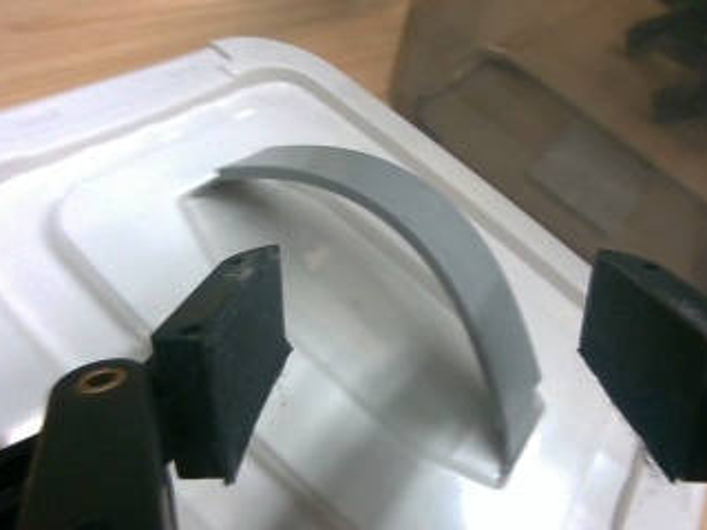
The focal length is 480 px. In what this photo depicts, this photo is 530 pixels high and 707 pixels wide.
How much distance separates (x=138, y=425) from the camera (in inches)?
2.34

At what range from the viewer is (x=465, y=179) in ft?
0.662

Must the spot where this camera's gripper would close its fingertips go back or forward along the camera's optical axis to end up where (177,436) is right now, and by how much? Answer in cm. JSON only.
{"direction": "back", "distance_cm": 4.0}

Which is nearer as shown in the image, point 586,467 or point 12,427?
point 12,427

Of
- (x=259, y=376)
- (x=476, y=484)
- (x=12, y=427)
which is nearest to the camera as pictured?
(x=259, y=376)

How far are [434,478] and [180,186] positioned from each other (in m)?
0.124

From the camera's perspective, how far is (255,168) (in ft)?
0.459

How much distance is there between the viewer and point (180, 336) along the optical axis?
0.228 ft

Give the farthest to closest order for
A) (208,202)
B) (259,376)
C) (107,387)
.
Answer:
(208,202) > (259,376) > (107,387)

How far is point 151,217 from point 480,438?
124mm

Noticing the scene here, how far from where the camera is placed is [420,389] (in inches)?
5.83

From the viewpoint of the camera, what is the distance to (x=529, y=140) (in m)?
0.233

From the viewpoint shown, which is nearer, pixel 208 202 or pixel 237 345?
pixel 237 345

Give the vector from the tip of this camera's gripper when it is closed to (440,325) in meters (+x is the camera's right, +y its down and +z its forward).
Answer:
(0.012, 0.013, 0.051)

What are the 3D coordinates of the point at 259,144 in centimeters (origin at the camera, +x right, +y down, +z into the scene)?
(-3.6, -4.7, 19.0)

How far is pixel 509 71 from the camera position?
0.753ft

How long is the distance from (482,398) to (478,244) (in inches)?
2.14

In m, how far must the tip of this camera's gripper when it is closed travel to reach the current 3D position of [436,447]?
0.053

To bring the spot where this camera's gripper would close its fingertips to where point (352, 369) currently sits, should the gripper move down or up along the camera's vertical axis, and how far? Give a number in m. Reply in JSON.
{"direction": "down", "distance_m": 0.024}

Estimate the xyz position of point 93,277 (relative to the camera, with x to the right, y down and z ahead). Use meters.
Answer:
(-0.073, 0.003, 0.142)

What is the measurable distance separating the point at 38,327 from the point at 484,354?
11.4cm

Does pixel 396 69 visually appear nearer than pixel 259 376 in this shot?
No

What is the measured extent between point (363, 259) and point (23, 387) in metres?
0.102

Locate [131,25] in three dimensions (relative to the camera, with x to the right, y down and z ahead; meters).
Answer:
(-0.094, -0.102, 0.211)

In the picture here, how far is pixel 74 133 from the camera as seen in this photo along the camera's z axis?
16.4cm

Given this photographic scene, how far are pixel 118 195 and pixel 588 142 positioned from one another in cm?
19.6

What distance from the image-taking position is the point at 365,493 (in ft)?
0.416
